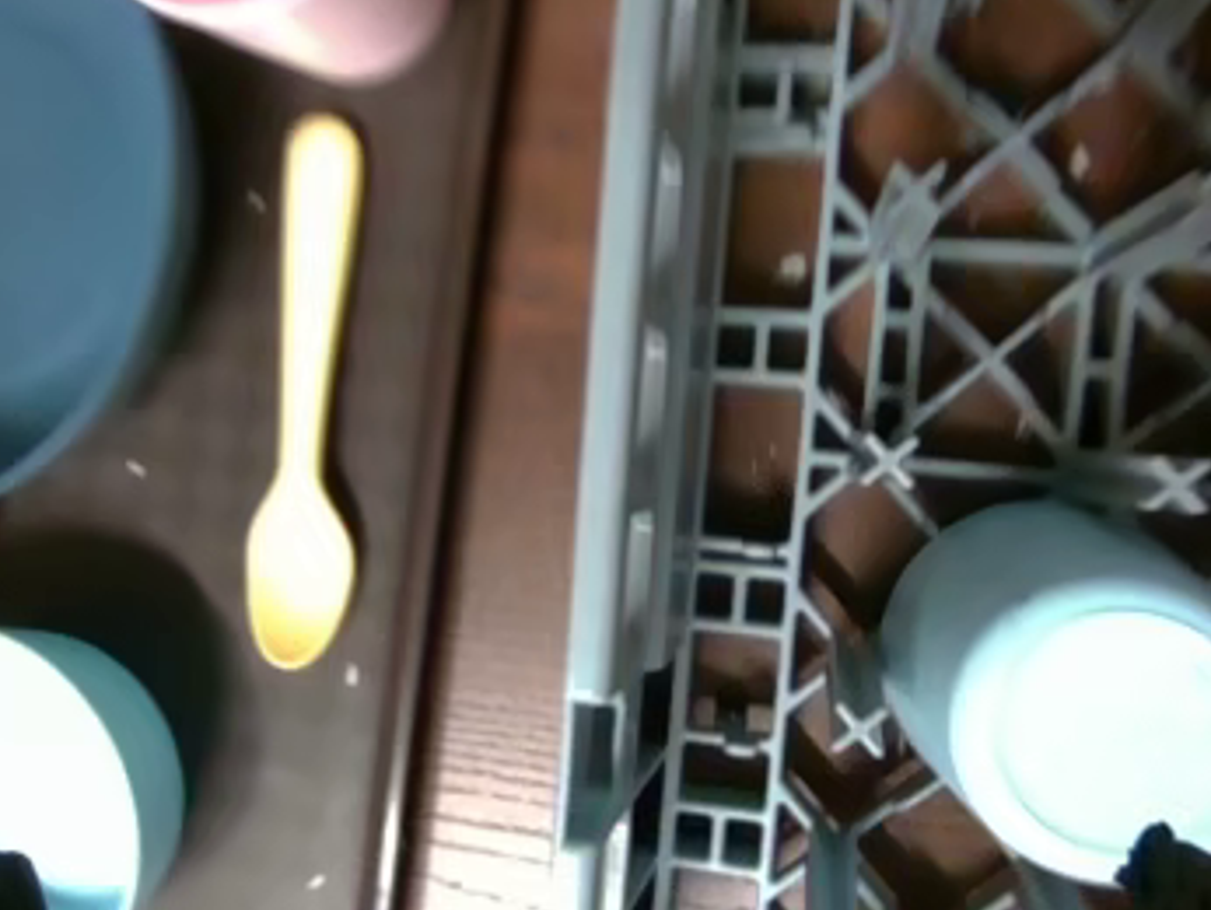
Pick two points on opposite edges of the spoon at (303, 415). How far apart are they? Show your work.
True size ≈ 16.1 cm
Opposite edges: (299, 667), (309, 117)
Size in pixels = √((309 − 299)² + (667 − 117)²) = 550 px
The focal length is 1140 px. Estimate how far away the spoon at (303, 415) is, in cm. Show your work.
Depth = focal length × true size / size in pixels = 1140 × 16.1 / 550 = 33.4 cm
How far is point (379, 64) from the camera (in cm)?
31.9
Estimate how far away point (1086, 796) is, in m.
0.20
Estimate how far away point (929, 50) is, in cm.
28.3
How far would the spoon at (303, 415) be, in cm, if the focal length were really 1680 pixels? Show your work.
Depth = focal length × true size / size in pixels = 1680 × 16.1 / 550 = 49.2 cm
